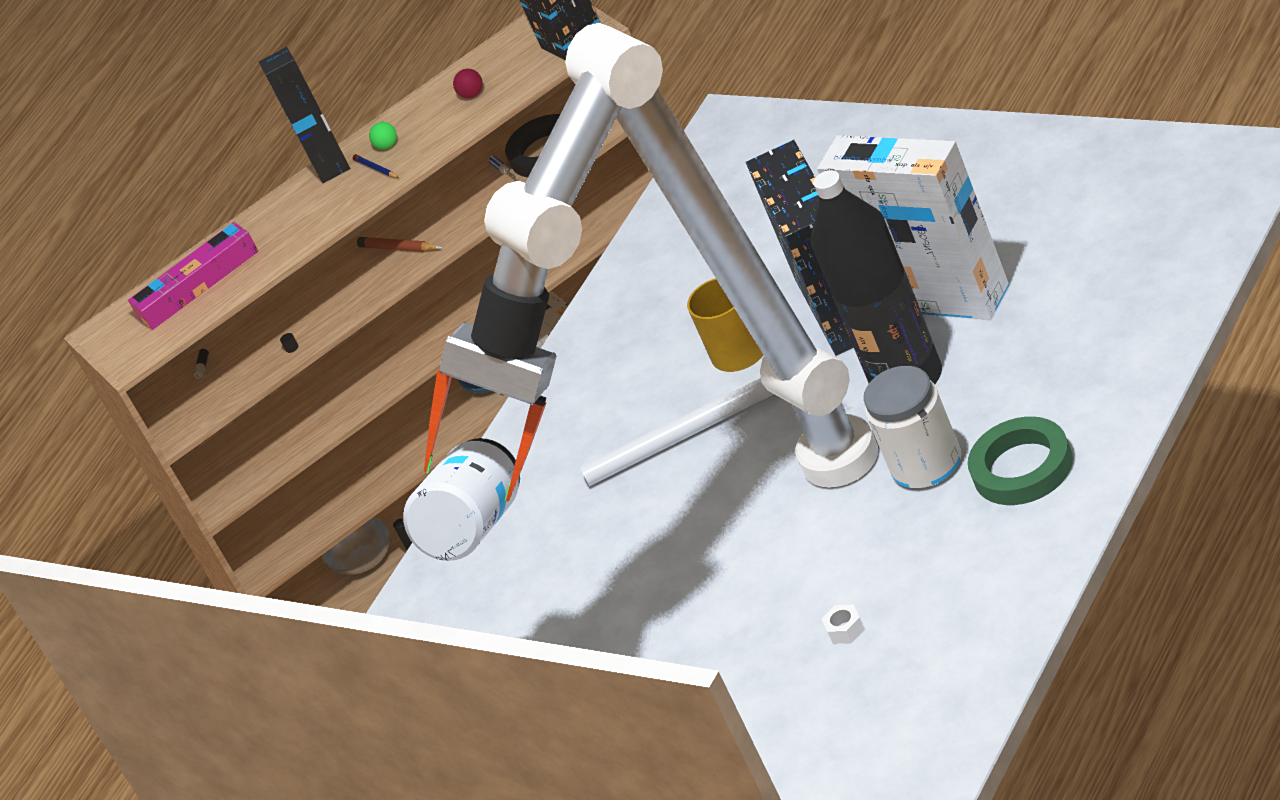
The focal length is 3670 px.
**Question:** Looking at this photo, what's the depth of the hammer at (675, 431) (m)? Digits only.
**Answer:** 4.34

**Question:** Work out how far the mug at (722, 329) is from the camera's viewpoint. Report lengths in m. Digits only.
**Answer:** 4.37

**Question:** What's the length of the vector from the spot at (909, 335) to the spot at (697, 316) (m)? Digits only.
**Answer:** 0.29

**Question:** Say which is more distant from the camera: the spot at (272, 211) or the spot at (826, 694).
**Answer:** spot at (272, 211)

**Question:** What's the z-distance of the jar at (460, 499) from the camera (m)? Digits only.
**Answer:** 3.82

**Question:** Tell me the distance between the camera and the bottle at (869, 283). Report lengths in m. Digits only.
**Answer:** 4.16

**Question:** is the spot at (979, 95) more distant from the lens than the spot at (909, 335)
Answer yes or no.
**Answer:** Yes.

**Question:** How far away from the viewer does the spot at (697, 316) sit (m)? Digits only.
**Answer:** 4.37

